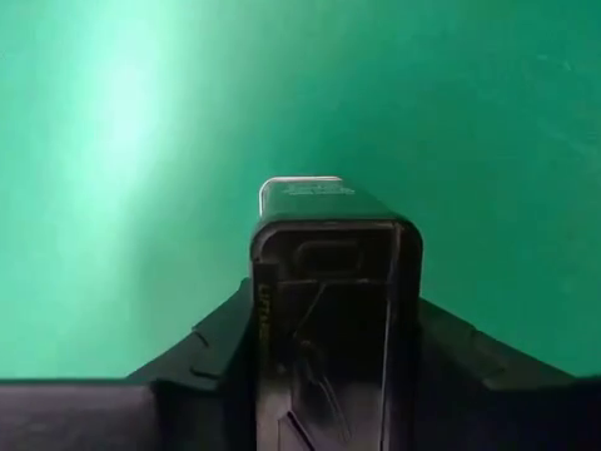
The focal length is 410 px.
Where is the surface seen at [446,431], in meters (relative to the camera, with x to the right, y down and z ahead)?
(0.024, 0.034, 0.068)

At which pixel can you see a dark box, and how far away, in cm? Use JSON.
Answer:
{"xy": [332, 295], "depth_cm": 8.1}

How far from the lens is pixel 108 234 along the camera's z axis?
0.148m

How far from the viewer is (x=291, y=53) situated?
143 mm

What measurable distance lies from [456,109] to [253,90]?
76 millimetres

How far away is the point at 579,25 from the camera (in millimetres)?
153

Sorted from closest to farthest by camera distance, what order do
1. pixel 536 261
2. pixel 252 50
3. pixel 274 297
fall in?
pixel 274 297, pixel 252 50, pixel 536 261

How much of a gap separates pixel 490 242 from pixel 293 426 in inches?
4.68

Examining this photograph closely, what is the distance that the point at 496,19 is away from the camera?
14.9 centimetres

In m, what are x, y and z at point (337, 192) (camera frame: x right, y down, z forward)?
(0.010, -0.009, 0.111)

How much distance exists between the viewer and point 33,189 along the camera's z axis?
14.2cm

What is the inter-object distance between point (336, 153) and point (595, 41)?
104 mm

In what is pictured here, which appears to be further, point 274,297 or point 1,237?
point 1,237

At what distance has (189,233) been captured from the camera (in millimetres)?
152

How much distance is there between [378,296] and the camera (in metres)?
0.081

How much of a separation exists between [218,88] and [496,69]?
10.2 cm

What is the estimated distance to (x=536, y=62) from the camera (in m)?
0.154

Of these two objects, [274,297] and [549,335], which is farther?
[549,335]
